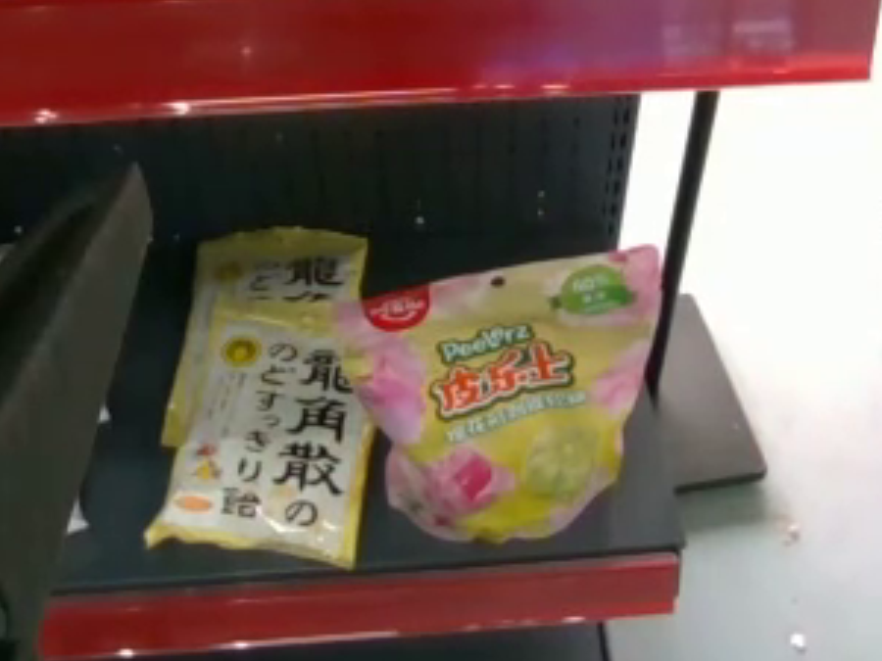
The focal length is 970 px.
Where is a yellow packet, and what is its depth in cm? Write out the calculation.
Location: (271, 456)
Opposite edges: (193, 422), (369, 443)
Size in pixels = √((369 - 193)² + (443 - 422)²) = 177 px
Actual size ≈ 11.9 cm
Distance from the camera = focal length · actual size / size in pixels = 970 · 11.9 / 177 = 65.2 cm
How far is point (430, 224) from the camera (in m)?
0.815
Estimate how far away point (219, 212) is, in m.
0.781
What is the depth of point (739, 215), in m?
1.620
